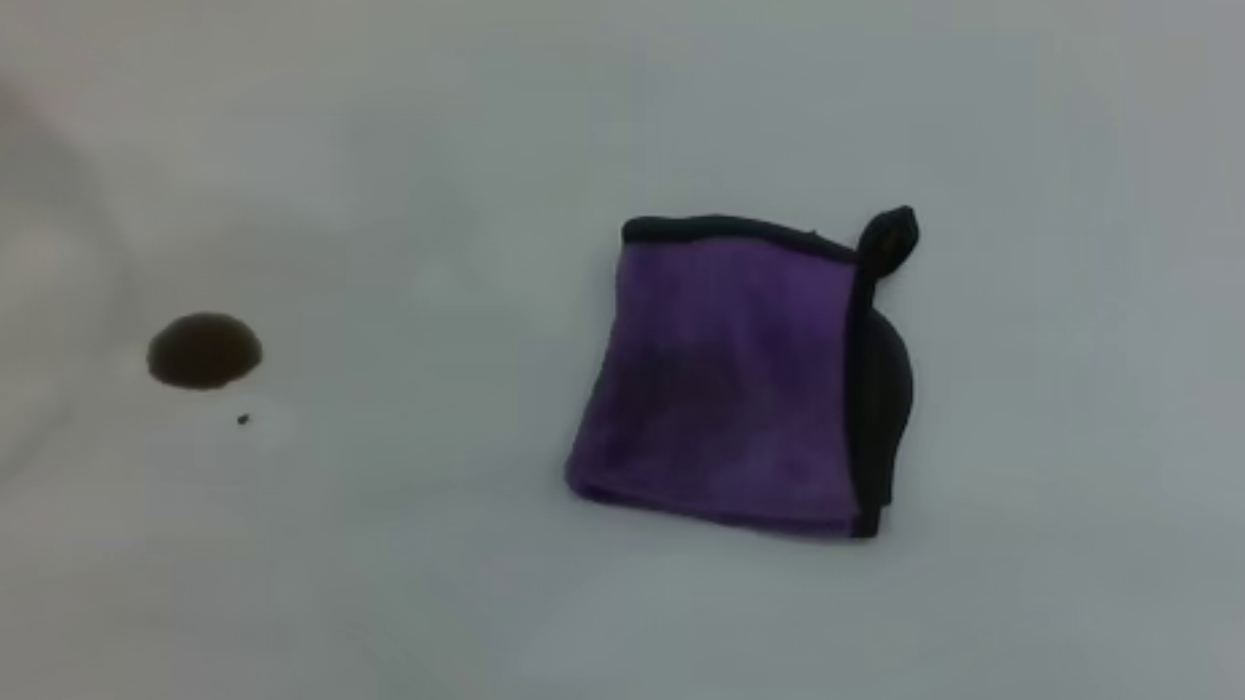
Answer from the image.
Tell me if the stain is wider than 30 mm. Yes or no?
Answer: yes
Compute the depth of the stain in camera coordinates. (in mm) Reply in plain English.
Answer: Approximately 596 mm.
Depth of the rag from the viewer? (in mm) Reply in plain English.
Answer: That's 580 mm.
